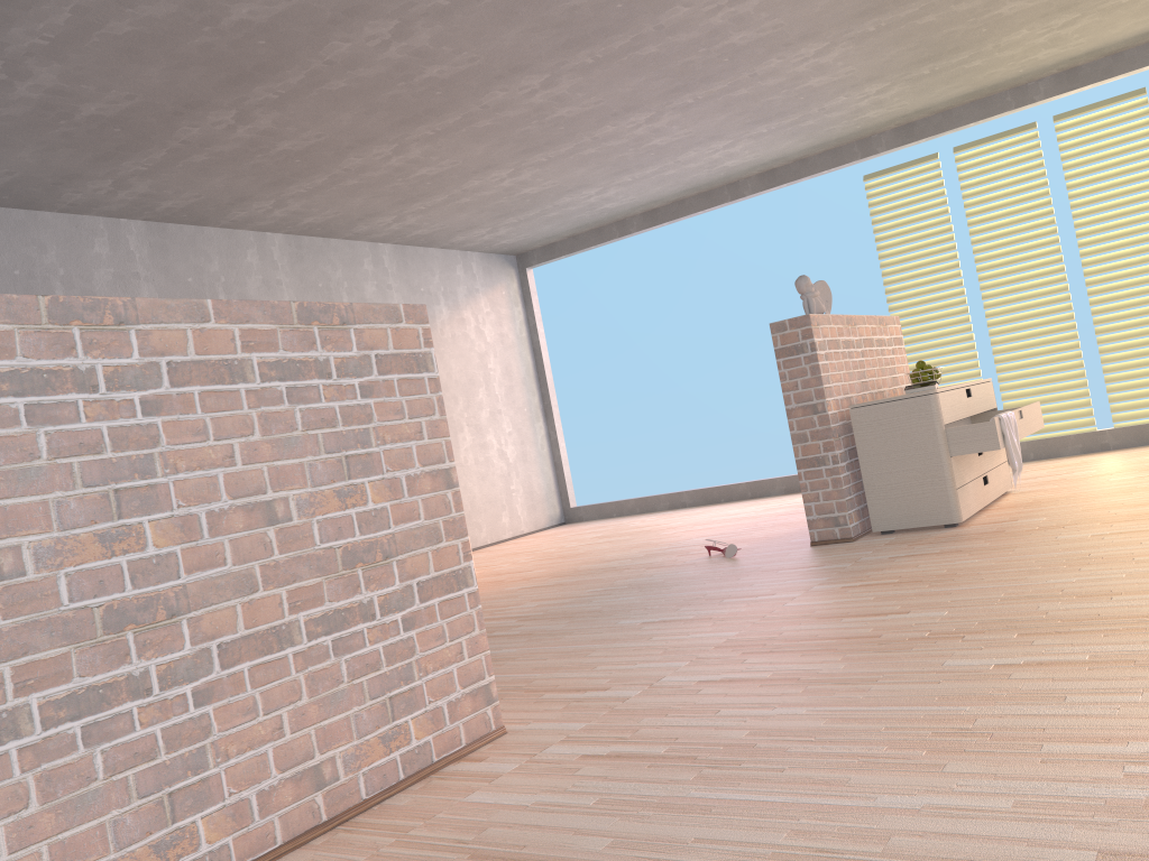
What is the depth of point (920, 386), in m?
4.808
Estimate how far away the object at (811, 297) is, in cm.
486.9
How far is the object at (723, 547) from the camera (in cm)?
497.5
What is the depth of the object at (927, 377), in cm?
513.2
